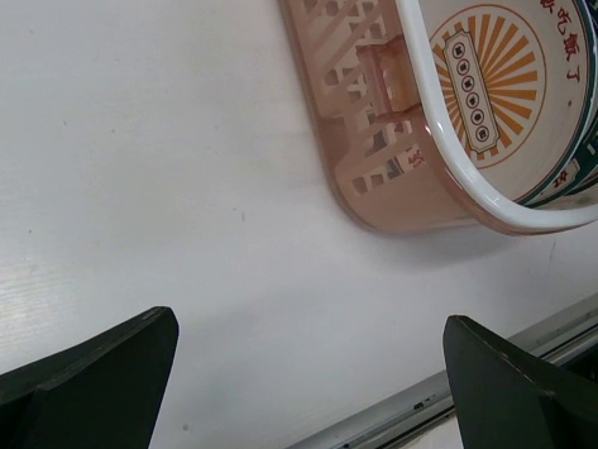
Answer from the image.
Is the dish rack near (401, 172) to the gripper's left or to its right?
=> Right
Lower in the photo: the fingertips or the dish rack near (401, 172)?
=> The fingertips
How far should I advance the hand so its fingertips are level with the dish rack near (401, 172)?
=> 181 millimeters
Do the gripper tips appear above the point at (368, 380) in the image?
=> Yes
